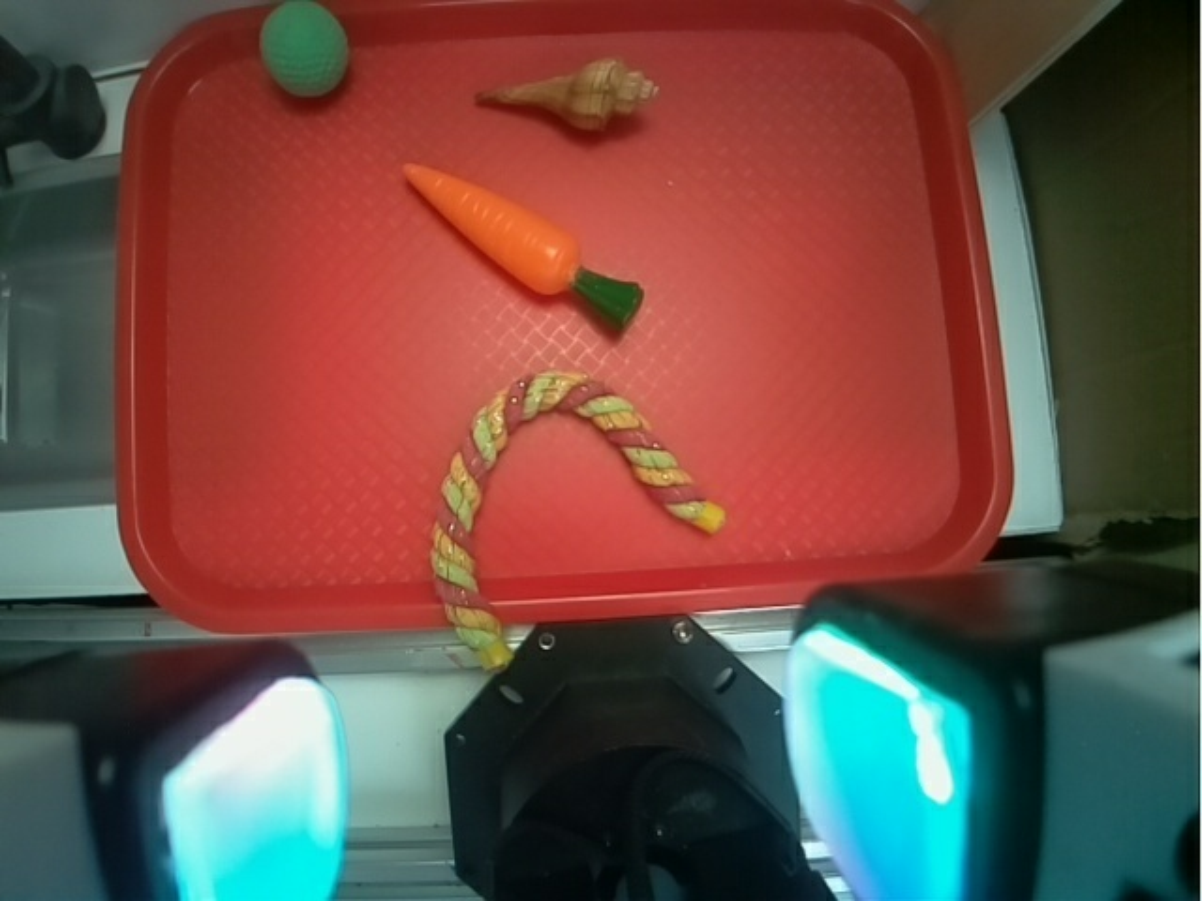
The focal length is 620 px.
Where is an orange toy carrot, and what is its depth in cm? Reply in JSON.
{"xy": [513, 239], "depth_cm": 27.5}
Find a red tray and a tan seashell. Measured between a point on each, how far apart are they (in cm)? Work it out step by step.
Red tray: at (940, 338), depth ≈ 28.8 cm
Tan seashell: at (577, 89), depth ≈ 27.1 cm
Gap in the image plane ≈ 20.4 cm
Depth gap = 28.8 - 27.1 = 1.7 cm
Straight-line distance = √(gap in the image plane² + depth gap²) = √(20.4² + 1.7²) = 20.5 cm
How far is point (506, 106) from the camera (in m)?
0.293
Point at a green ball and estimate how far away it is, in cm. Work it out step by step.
Pixel: (303, 47)
Edge pixels: (261, 49), (348, 49)
Span in pixels = 348 - 261 = 87 px
Real span ≈ 3.9 cm
Distance = focal length × real span / span in pixels = 620 × 3.9 / 87 = 27.8 cm
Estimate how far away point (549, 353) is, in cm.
28.5
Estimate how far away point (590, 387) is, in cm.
27.7
